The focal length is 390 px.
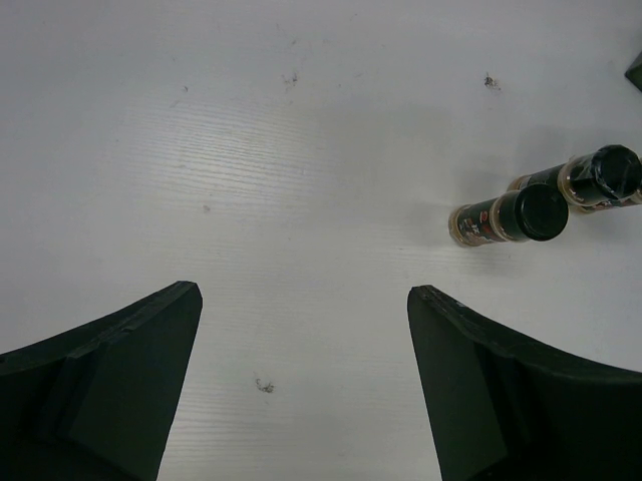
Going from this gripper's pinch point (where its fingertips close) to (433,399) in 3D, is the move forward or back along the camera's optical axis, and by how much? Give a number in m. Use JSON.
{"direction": "back", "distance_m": 0.027}

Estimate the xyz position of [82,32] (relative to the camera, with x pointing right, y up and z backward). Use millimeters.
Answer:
(-197, 181, -327)

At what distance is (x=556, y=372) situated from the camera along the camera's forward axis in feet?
0.223

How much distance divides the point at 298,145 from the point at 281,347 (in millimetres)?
177

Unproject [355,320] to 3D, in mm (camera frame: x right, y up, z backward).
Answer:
(35, -65, -348)

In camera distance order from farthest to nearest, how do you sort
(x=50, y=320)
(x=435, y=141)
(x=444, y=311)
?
(x=435, y=141)
(x=50, y=320)
(x=444, y=311)

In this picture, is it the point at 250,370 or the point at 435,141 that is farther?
the point at 435,141

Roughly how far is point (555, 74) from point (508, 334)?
0.404m

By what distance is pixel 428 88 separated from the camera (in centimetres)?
37.0

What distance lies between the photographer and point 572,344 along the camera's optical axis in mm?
378

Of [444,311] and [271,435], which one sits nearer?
[444,311]

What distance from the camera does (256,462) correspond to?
33.0 centimetres

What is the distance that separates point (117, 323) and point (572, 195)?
1.062 feet

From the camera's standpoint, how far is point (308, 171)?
0.349 meters

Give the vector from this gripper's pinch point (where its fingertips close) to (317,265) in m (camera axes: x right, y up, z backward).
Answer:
(0.007, 0.001, -0.196)

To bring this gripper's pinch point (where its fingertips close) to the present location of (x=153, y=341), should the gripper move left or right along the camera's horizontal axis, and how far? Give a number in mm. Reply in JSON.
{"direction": "left", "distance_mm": 38}

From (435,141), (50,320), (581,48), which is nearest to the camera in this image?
(50,320)

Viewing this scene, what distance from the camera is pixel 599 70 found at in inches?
15.70

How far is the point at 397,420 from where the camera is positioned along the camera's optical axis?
34.9 centimetres

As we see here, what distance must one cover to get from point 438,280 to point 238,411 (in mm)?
212

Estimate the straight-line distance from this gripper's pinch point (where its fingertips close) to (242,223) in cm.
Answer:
20.1

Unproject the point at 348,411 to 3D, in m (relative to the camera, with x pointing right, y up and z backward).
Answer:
(0.028, -0.145, -0.343)

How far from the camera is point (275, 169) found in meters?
0.345

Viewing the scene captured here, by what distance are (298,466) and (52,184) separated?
1.027 ft

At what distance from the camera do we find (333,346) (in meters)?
0.344

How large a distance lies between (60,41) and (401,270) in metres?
0.351

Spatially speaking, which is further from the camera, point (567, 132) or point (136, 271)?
point (567, 132)
